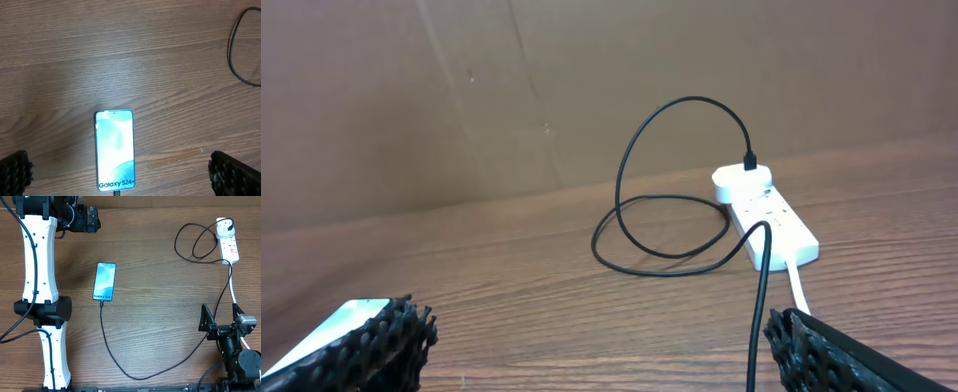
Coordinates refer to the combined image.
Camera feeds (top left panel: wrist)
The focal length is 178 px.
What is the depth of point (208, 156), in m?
0.393
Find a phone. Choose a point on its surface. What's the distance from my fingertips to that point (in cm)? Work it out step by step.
Where the fingertips would meet: at (113, 161), depth ≈ 9.5 cm
Phone: at (119, 162), depth ≈ 34.5 cm
Forward = object depth − fingertip depth = 34.5 − 9.5 = 25.0 cm
Right of the fingertips ≈ 0.9 cm
Down from the fingertips ≈ 9.3 cm
Total distance = √(forward² + right² + down²) = √(25.0² + 0.9² + 9.3²) = 26.7 cm
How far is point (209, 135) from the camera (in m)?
0.393
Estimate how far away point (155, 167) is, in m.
0.370
